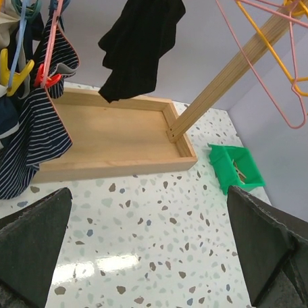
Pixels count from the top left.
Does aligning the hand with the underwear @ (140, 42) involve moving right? Nope
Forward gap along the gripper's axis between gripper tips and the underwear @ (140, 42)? About 372 mm
